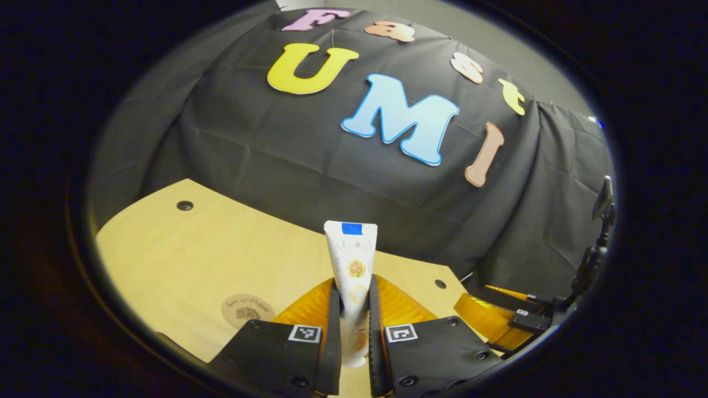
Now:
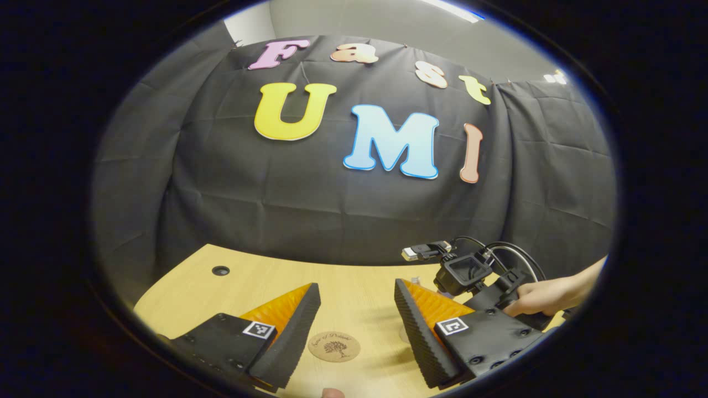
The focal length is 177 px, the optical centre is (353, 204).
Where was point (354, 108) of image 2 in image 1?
[370, 76]
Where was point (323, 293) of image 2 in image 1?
[271, 253]
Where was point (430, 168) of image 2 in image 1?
[433, 153]
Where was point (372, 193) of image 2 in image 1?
[362, 163]
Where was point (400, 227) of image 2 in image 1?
[382, 206]
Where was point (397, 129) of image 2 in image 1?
[410, 105]
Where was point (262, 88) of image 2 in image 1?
[286, 46]
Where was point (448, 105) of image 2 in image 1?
[476, 100]
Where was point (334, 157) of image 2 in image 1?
[334, 117]
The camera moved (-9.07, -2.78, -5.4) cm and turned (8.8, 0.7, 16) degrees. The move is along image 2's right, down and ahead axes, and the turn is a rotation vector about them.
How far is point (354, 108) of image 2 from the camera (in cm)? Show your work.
In image 1: (370, 76)
Lens distortion: too large to triangulate
Depth by eye ≈ 68.8 cm
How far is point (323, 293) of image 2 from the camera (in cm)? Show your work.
In image 1: (271, 253)
Lens distortion: too large to triangulate
Depth by eye ≈ 45.6 cm
